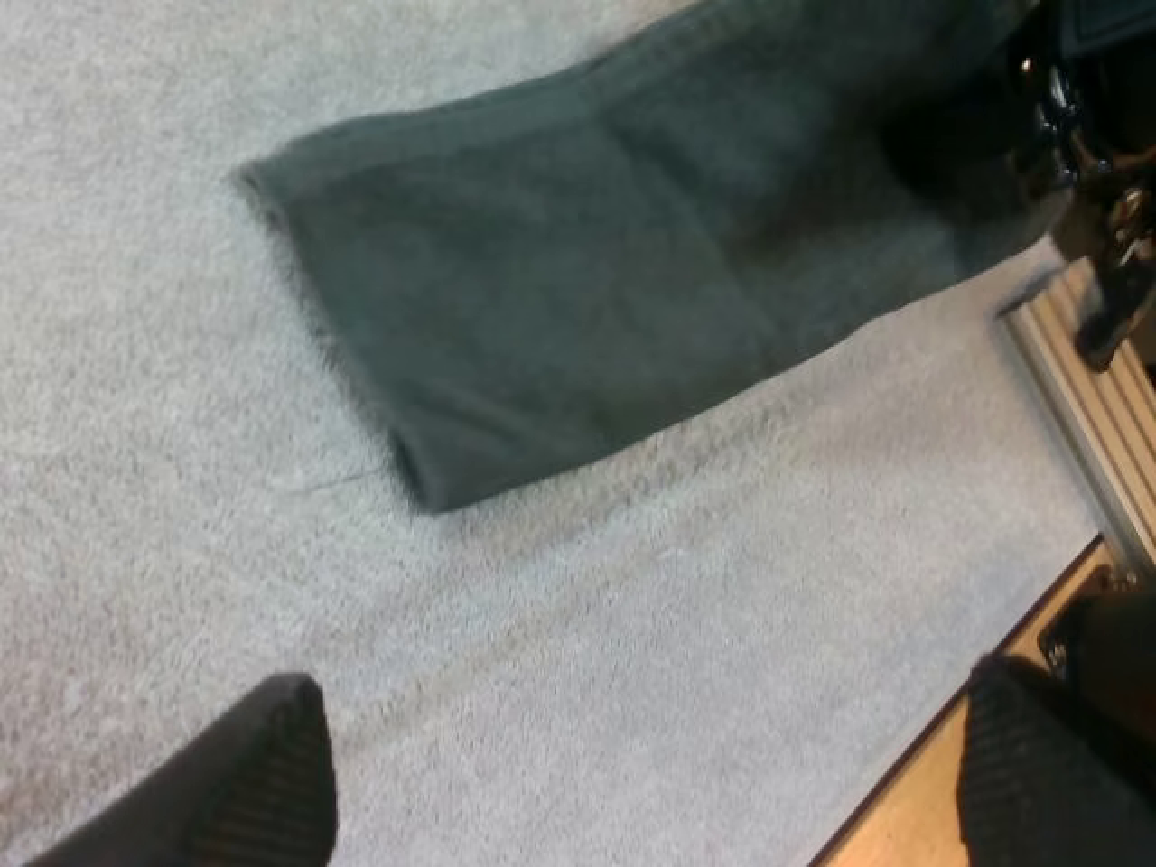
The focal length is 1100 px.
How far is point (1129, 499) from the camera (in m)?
0.55
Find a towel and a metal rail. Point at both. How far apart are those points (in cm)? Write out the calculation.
Towel: at (578, 270), depth ≈ 40.2 cm
Metal rail: at (1084, 398), depth ≈ 55.1 cm
Gap across the image ≈ 25.2 cm
Depth gap = 55.1 - 40.2 = 14.9 cm
Total distance = √(gap across the image² + depth gap²) = √(25.2² + 14.9²) = 29.3 cm
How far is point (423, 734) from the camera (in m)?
0.33
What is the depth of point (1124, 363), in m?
0.58
